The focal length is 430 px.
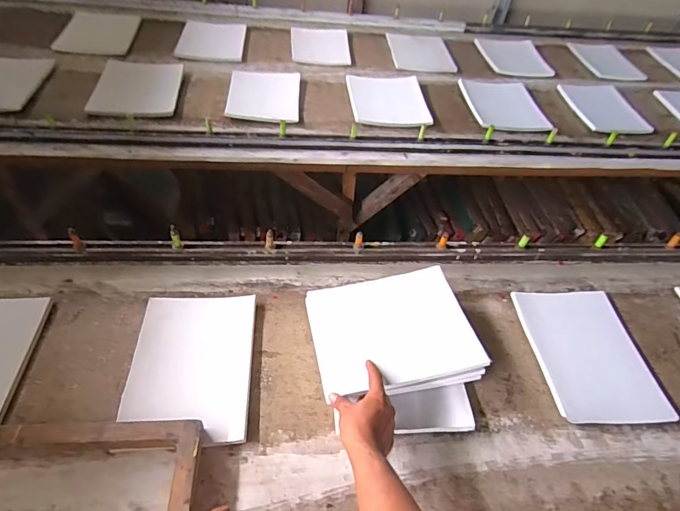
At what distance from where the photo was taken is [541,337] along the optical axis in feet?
2.669

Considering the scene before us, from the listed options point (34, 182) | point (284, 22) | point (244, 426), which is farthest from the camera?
point (284, 22)

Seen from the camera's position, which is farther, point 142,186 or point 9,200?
point 142,186

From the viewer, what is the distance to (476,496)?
642 mm

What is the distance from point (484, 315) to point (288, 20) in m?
1.242

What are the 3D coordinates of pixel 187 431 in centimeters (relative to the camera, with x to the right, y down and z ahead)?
(-22.2, 25.6, 62.1)

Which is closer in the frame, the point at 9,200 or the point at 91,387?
the point at 91,387

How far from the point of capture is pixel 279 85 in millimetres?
1256

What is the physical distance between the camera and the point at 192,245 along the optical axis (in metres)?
0.857

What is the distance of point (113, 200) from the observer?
169.9 centimetres

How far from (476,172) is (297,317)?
66.8cm

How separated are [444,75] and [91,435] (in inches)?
52.27

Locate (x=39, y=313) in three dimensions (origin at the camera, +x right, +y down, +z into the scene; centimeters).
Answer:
(-52.6, 10.1, 74.9)

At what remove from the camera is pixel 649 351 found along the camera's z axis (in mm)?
830

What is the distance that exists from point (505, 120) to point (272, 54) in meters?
0.747

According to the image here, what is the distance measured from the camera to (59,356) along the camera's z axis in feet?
2.339

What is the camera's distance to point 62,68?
119.5 cm

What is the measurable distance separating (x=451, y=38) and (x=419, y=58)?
0.223 meters

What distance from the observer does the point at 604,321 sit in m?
0.840

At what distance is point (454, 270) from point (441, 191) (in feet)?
2.306

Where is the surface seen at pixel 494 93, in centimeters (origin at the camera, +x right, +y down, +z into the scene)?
(47.6, -49.7, 132.1)

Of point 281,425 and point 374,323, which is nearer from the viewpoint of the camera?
point 281,425

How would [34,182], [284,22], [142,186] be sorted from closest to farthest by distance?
1. [34,182]
2. [284,22]
3. [142,186]
